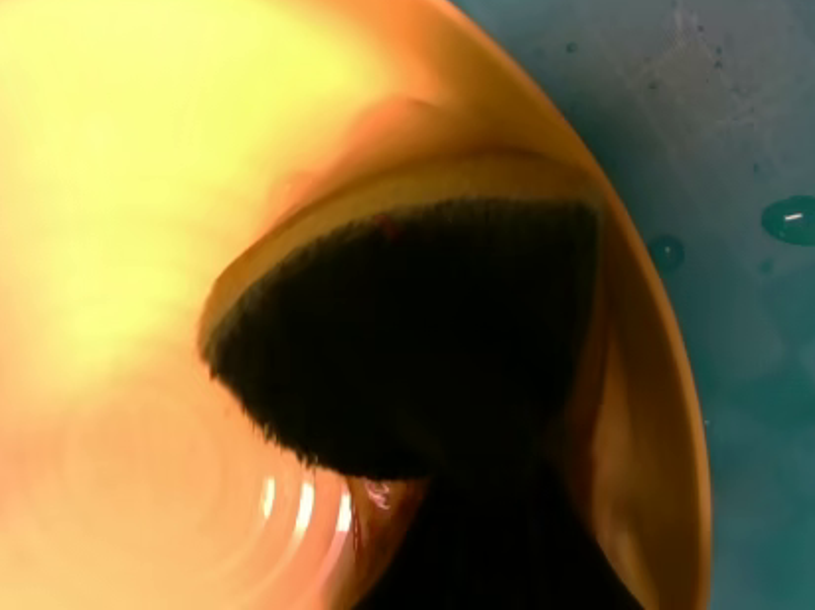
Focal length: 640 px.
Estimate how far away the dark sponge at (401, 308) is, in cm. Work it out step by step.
Real size ≈ 4.4 cm
Opposite edges: (394, 479), (406, 215)
Apparent size = √((406 − 394)² + (479 − 215)²) = 264 px
Distance = focal length × real size / apparent size = 640 × 4.4 / 264 = 10.7 cm
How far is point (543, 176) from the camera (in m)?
0.097
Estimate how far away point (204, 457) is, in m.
0.112
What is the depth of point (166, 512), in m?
0.114
